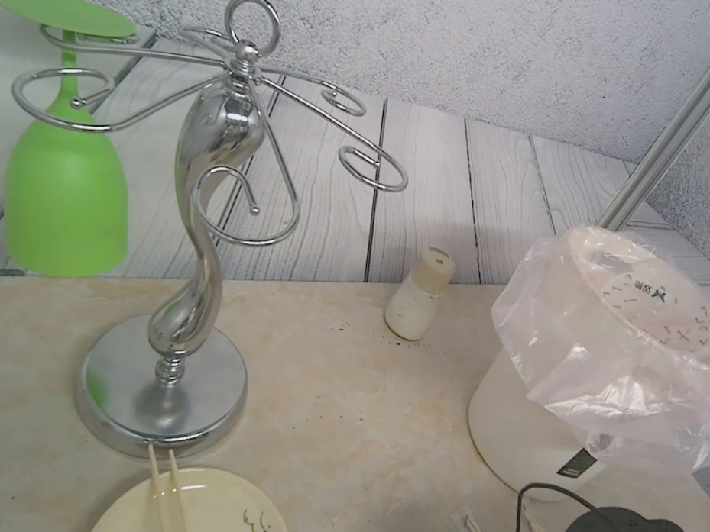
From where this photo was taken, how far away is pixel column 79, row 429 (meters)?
0.448m.
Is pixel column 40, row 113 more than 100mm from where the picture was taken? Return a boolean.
True
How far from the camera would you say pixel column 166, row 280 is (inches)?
I'd say 23.5in.
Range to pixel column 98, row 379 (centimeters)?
It's 46.5cm away.
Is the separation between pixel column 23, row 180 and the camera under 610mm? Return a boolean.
True
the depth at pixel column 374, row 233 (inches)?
Maybe 27.6in.
